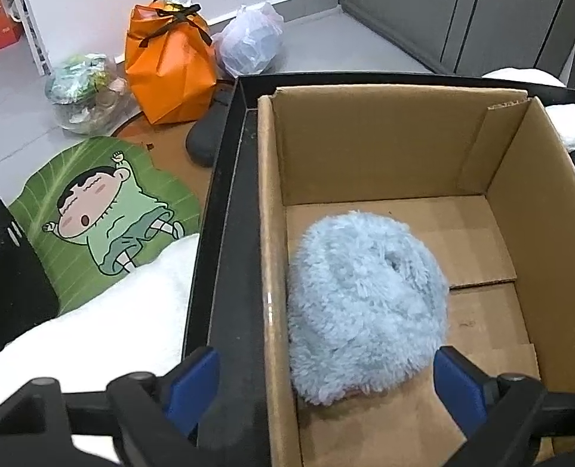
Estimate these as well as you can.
what's the real distance the surface at (258, 431) to the box at (560, 232) I'd say 19.3 centimeters.
What distance is the box at (560, 232) from the camera at? Its depth is about 20.1 centimeters.
What depth does the camera see the surface at (316, 63) at? I'd say 118.6 centimeters.
